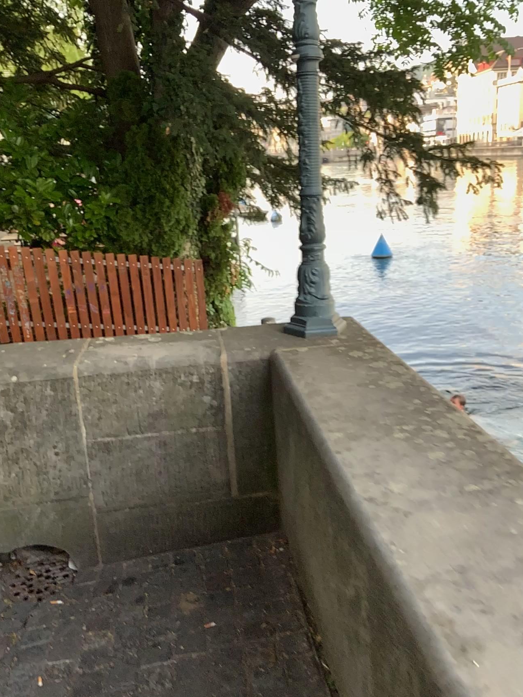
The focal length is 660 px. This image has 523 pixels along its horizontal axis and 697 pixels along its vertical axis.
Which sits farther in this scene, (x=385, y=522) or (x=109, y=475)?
(x=109, y=475)

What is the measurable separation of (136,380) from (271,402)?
0.52m

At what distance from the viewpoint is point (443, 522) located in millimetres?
1301

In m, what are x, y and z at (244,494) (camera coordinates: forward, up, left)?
(2.67, -0.59, 0.07)

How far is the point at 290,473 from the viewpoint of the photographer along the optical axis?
7.23 ft

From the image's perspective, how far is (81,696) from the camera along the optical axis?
193cm

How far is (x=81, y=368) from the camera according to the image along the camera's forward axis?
8.07 feet

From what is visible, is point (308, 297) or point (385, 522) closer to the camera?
point (385, 522)

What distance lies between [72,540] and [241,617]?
0.81 metres

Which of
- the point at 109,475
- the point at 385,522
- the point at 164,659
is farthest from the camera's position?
the point at 109,475

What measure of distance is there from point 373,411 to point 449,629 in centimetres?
88

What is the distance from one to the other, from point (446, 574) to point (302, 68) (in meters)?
1.99

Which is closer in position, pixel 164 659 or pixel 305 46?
pixel 164 659

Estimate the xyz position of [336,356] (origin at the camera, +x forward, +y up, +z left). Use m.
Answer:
(2.35, -0.03, -0.27)

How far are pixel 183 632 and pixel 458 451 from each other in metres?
1.17

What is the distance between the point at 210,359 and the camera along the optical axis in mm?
2510

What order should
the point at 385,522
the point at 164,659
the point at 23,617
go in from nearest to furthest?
the point at 385,522 → the point at 164,659 → the point at 23,617

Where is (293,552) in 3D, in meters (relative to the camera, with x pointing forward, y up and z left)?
(2.33, -0.73, -0.11)

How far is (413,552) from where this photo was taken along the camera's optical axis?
1.21m

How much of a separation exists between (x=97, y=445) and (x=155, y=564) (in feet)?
1.73

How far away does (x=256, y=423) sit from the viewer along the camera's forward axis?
2.58 metres

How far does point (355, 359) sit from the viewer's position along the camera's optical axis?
2.31m

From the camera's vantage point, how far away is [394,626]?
3.69 feet
